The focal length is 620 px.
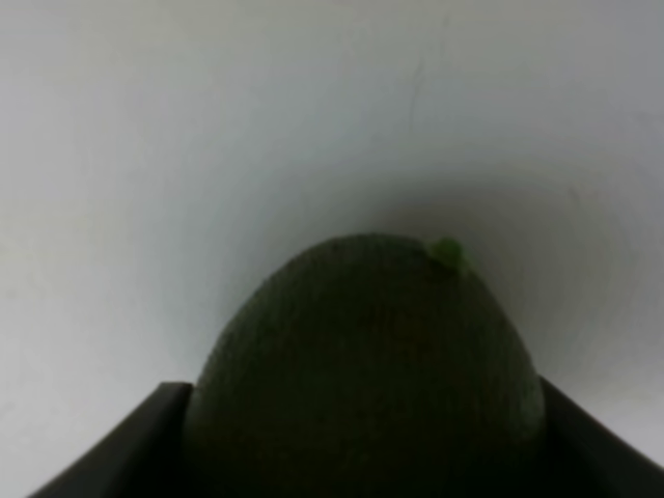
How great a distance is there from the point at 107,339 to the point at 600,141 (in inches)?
4.49

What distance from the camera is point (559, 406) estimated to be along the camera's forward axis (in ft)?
0.370

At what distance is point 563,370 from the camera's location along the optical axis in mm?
142

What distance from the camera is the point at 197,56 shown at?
0.398 feet

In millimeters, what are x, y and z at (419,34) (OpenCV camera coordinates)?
(16, -41, 118)

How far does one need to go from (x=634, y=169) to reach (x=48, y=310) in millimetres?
129

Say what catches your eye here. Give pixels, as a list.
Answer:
- green fruit [363,363]

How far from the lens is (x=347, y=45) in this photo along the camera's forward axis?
0.392ft

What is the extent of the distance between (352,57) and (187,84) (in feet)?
0.107

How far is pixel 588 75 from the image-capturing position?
12.0 centimetres

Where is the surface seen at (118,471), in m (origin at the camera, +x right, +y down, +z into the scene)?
(-0.033, 0.033, 0.097)

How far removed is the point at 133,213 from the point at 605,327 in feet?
0.344

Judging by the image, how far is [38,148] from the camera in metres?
0.129

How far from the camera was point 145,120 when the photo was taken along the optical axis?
0.126 meters

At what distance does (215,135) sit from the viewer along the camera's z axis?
0.127 meters
